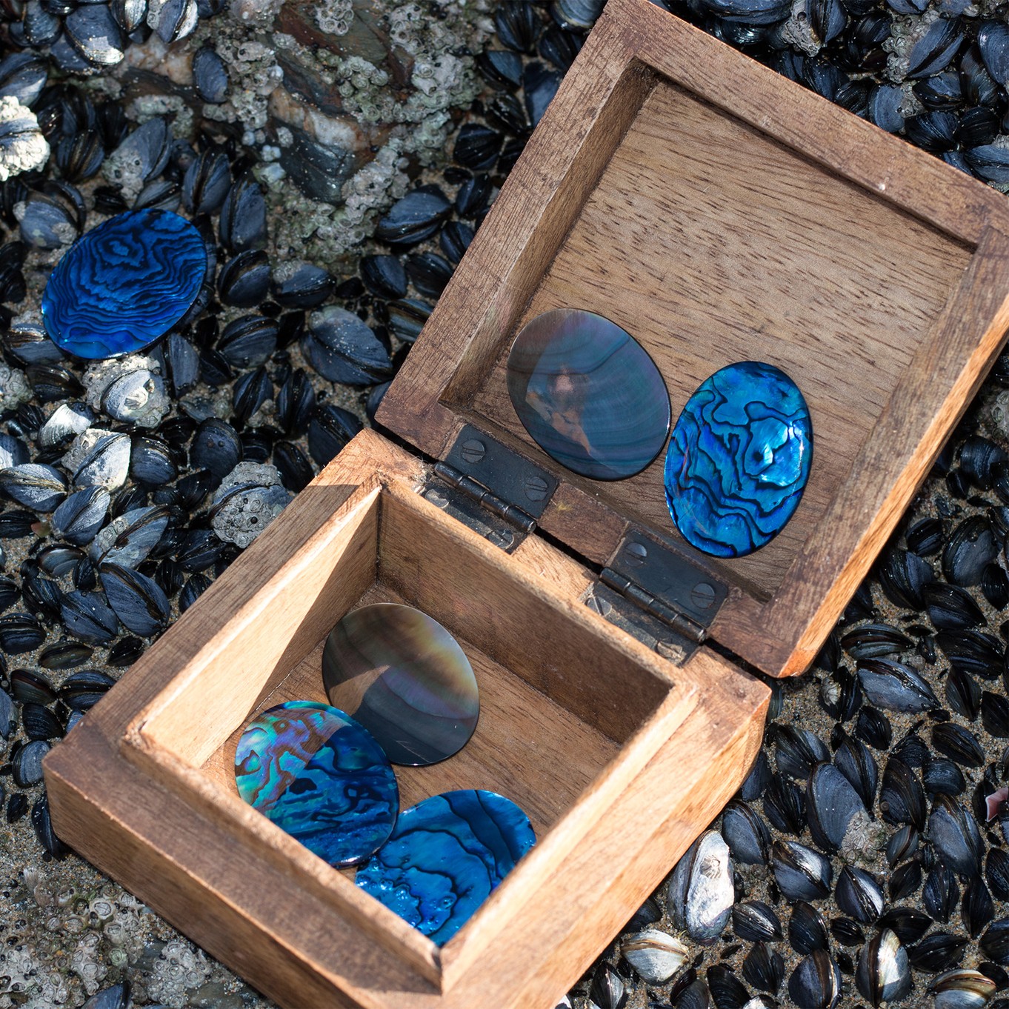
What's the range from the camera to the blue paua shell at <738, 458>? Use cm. 39.4 centimeters
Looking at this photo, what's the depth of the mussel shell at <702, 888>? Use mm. 400 millimeters
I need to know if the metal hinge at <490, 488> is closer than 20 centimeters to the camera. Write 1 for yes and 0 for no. 0
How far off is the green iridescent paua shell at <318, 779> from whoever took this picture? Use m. 0.396 meters
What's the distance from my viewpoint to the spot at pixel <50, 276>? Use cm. 46.2 centimeters
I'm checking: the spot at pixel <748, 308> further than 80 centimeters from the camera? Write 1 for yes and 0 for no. 0
